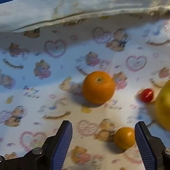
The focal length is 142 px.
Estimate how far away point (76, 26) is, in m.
0.191
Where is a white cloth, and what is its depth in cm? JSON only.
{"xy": [15, 80], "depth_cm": 21.8}
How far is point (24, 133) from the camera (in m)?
0.160
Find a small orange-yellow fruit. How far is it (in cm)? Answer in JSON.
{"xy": [124, 137], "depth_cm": 16.0}
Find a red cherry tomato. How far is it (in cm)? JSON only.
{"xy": [146, 94], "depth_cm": 23.6}
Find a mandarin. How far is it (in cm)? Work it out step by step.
Pixel: (99, 87)
Edge pixels: (83, 80), (113, 95)
Size in pixels = √((113 - 83)² + (95 - 80)²) = 34 px
Physical size ≈ 4.9 cm
Depth = focal length × physical size / size in pixels = 142 × 4.9 / 34 = 20.5 cm
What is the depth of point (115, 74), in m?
0.241
